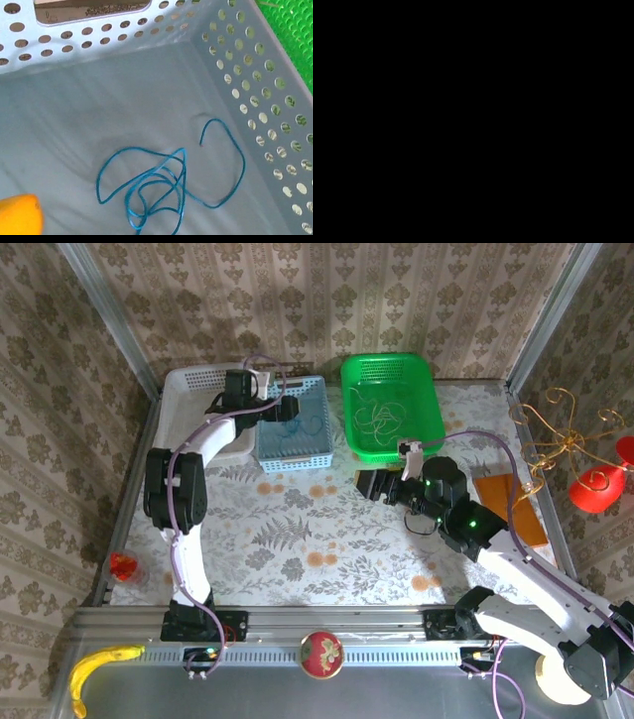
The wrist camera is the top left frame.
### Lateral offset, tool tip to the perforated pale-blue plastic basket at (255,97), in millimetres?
58 mm to the right

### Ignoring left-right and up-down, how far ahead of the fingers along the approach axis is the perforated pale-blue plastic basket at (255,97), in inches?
approx. 5.5 in

